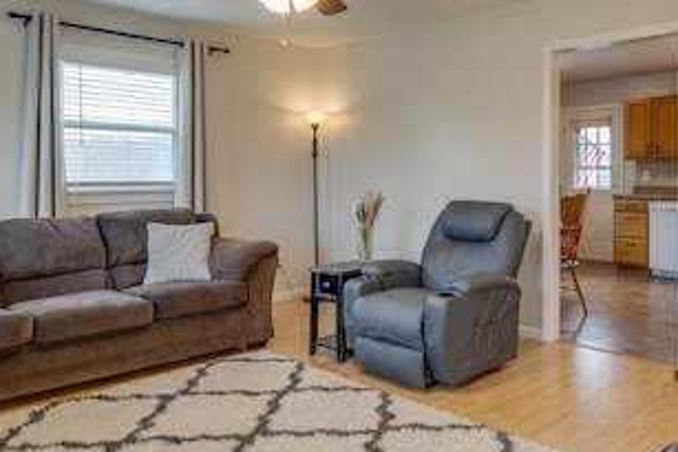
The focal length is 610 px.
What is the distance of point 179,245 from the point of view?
14.2 ft

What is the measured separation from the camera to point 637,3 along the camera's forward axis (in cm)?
336

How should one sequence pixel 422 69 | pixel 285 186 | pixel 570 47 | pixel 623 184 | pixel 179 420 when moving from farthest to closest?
pixel 623 184 → pixel 285 186 → pixel 422 69 → pixel 570 47 → pixel 179 420

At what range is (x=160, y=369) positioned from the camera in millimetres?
3953

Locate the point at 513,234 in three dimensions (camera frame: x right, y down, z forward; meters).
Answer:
(1.10, 0.05, 3.66)

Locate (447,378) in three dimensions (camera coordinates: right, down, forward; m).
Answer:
(0.58, 0.79, 3.16)

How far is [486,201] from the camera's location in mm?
4236

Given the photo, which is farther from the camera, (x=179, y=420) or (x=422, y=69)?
(x=422, y=69)

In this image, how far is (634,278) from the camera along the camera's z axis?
6221mm

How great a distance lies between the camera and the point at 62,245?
4.22m

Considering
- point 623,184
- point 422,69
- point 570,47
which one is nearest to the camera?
point 570,47

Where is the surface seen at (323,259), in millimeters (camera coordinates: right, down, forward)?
(-96, 302, 6006)

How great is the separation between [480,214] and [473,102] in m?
1.03

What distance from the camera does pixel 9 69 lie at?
14.7ft

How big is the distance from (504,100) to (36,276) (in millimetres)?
3159

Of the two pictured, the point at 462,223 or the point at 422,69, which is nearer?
the point at 462,223

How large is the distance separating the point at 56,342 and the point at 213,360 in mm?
869

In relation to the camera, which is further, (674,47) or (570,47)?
(674,47)

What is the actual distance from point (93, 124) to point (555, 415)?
3763 millimetres

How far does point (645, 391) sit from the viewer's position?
3027 mm

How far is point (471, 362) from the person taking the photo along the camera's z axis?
10.7ft

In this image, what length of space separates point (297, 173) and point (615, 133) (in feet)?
13.5

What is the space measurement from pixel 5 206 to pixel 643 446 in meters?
4.15
